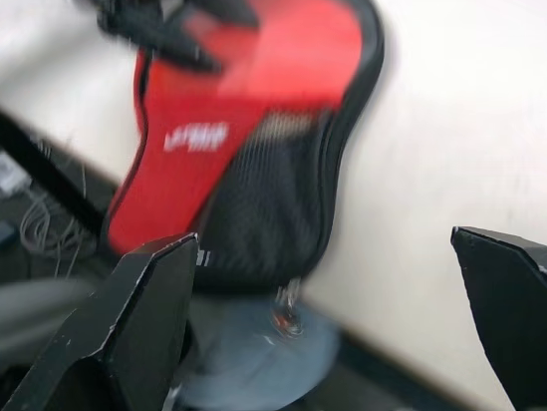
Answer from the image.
- distant one of pixel (304, 145), pixel (498, 249): Pixel (304, 145)
- pixel (163, 33) depth (from camera): 266 millimetres
- pixel (300, 116) camera distance: 245 millimetres
